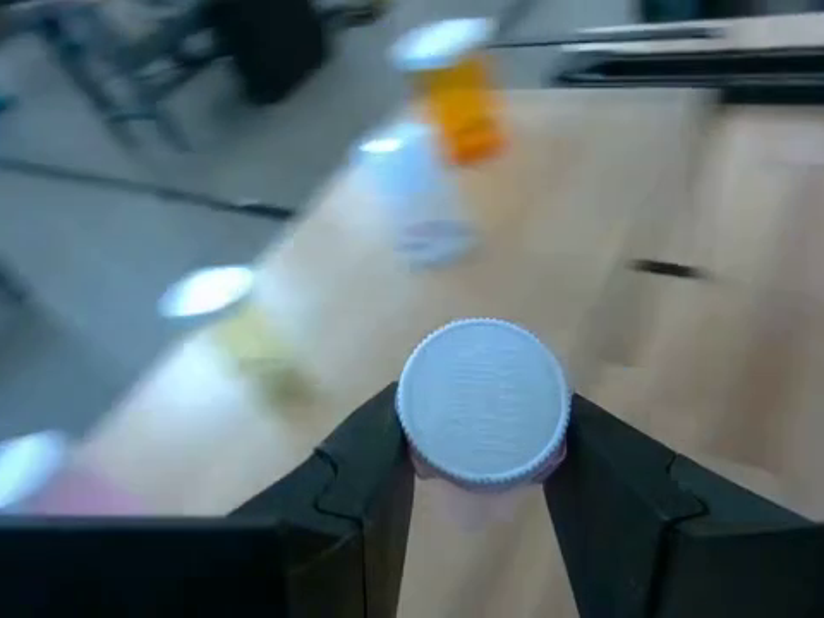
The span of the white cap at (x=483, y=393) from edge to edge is 1 inch.
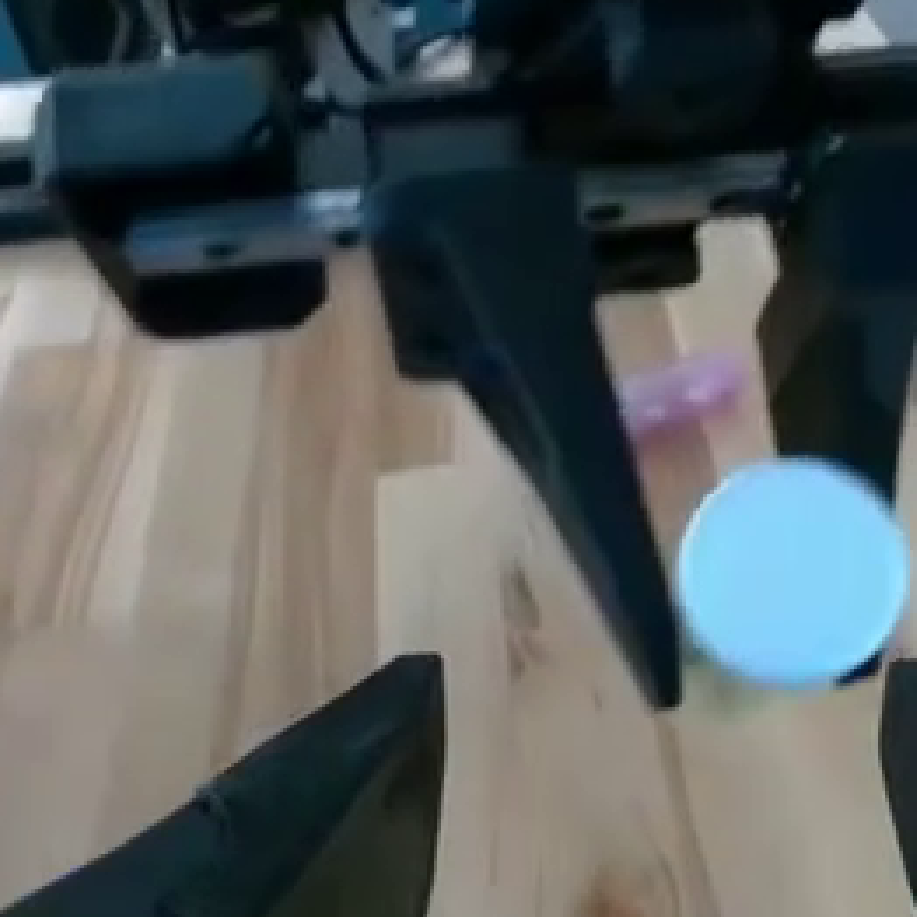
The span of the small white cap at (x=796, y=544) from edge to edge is 1 inch.
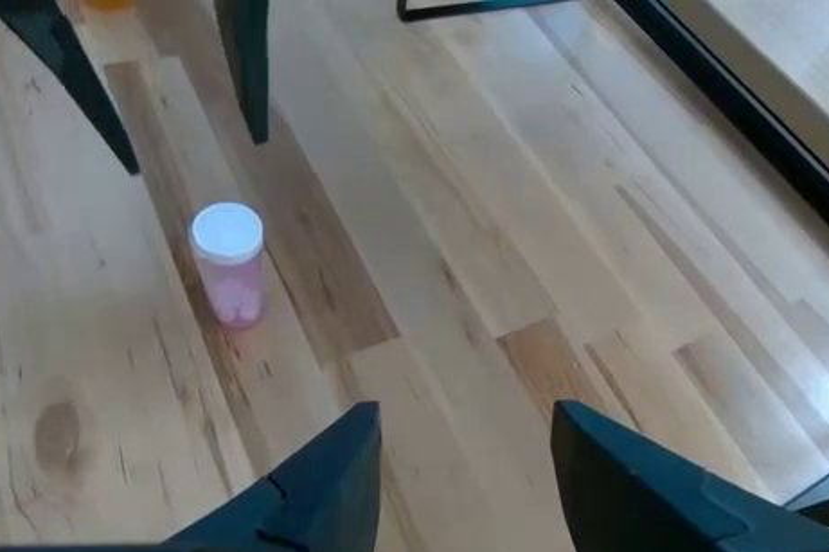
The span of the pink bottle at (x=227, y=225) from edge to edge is 1 inch.
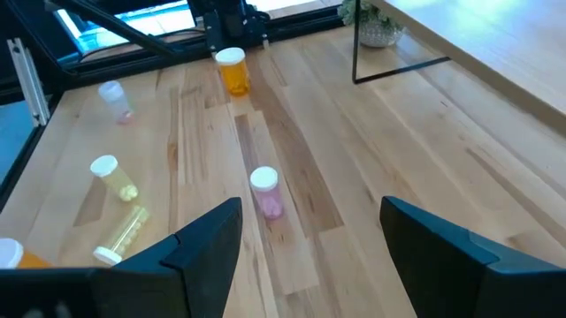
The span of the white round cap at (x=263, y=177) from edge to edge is 1 inch.
